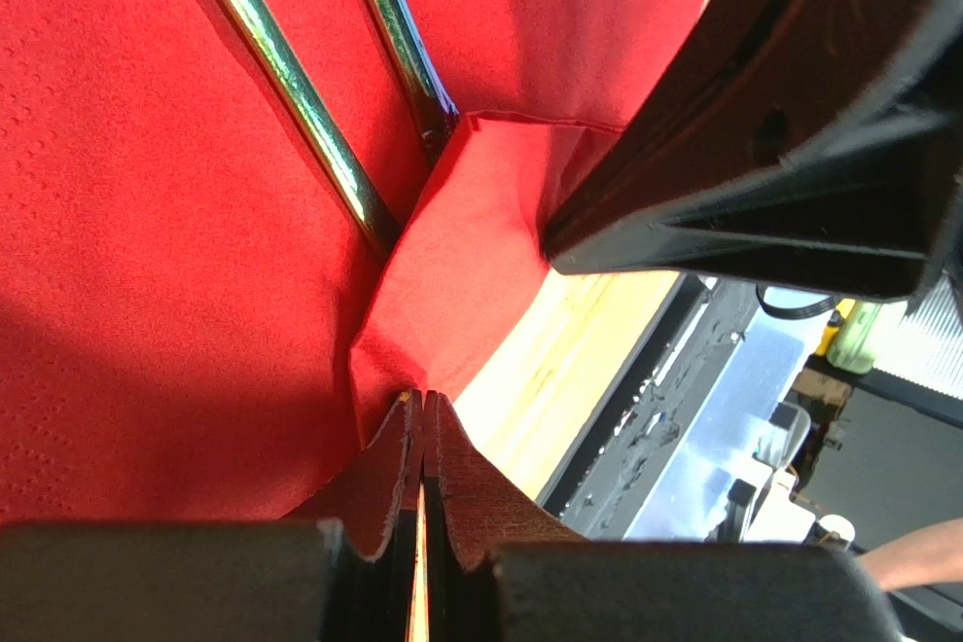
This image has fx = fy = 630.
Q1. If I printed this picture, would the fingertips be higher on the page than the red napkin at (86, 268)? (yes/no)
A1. No.

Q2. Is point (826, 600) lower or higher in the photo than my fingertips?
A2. Lower.

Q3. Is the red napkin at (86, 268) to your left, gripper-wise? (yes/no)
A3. Yes.

